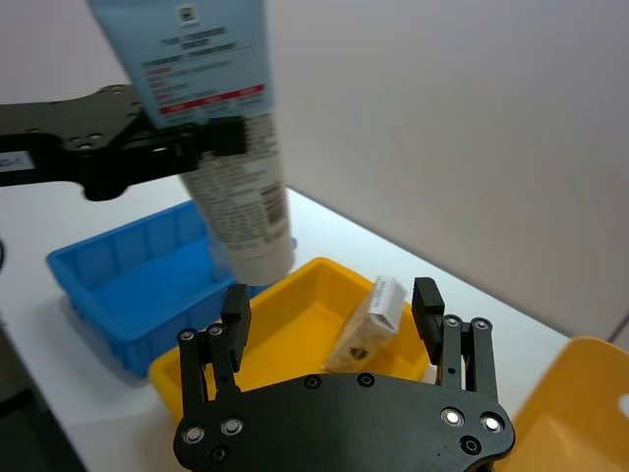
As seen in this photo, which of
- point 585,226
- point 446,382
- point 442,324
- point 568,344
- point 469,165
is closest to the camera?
point 446,382

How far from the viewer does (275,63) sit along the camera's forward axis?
2.198 ft

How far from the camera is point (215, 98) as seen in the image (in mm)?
172

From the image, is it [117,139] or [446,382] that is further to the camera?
[117,139]

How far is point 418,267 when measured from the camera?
23.76 inches

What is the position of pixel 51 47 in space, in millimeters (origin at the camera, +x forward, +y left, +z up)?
(749, 518, 368)

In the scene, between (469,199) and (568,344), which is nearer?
(568,344)

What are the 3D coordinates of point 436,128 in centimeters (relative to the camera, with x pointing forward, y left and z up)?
(53.4, -16.7, 14.8)

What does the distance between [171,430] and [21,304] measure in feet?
0.847

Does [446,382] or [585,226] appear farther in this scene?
[585,226]

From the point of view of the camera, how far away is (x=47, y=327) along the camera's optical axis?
0.434m

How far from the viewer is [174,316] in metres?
0.385

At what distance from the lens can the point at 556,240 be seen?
19.38 inches

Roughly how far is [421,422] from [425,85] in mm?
500

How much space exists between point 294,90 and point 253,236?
50.4 cm

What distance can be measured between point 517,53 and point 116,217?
23.75 inches

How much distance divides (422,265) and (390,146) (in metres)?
0.193

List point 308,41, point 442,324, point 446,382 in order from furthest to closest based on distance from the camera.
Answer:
point 308,41, point 442,324, point 446,382

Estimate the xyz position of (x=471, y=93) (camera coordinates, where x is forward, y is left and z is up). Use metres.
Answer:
(0.486, -0.196, 0.179)

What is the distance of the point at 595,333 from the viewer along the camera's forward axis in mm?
509

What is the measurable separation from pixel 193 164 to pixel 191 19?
0.196 feet

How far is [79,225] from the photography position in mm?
585

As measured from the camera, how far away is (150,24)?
147mm
